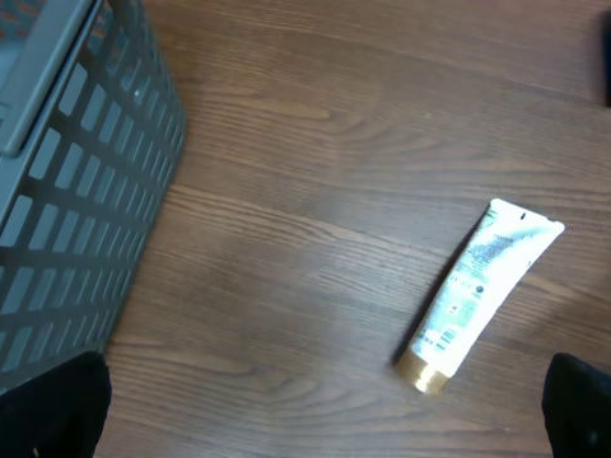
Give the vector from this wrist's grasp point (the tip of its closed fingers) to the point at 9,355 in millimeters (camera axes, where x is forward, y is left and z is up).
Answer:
(155, 178, -41)

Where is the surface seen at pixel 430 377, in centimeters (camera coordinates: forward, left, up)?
(37.4, -11.5, -13.6)

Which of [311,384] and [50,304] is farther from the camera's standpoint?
[311,384]

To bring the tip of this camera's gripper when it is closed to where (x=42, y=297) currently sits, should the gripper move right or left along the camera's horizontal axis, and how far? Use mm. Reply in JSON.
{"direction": "left", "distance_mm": 168}

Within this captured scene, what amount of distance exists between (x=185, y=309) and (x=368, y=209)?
0.220 meters

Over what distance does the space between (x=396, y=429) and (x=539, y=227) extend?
9.89 inches

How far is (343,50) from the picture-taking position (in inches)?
18.58

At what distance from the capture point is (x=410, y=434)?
411 mm

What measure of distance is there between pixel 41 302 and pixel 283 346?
9.02 inches

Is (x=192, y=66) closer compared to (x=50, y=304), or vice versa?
(x=50, y=304)

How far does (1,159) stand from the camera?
18.7 centimetres

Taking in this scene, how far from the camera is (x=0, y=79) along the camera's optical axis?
0.460 metres

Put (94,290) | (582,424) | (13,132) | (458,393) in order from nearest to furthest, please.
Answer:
1. (582,424)
2. (13,132)
3. (94,290)
4. (458,393)

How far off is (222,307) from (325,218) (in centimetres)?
14.3

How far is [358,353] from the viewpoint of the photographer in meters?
0.423

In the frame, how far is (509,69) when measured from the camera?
1.527 feet

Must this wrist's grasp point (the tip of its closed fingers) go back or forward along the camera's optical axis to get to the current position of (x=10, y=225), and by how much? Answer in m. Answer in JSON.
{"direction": "forward", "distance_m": 0.128}

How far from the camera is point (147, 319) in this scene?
434mm

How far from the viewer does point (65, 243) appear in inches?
10.63

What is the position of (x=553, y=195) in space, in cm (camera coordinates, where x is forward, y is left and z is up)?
(44.3, -27.3, 3.7)

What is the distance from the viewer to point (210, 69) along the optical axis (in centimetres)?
47.1

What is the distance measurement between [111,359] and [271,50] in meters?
0.377

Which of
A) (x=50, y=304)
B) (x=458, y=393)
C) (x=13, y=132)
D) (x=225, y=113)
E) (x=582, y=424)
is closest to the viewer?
(x=582, y=424)

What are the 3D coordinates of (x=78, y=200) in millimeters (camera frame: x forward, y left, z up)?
(265, 143, 18)

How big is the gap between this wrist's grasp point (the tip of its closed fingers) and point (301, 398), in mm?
352

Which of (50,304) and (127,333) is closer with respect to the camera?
(50,304)

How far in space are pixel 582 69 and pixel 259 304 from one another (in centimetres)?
45.6
